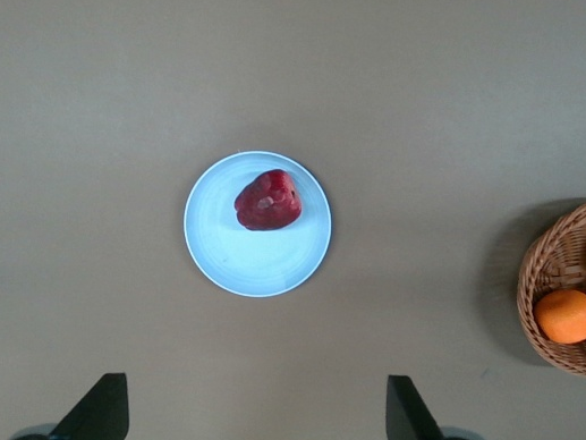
> depth from camera for the spot at pixel (447, 3)
[mm] Number only.
584
> depth from camera for the spot at pixel (546, 272)
[mm] Number only.
616
> depth from camera for the spot at pixel (91, 304)
[mm] Number only.
626
> depth from camera for the spot at pixel (498, 391)
[mm] Number only.
655
> depth from camera for the spot at pixel (256, 335)
[mm] Number only.
637
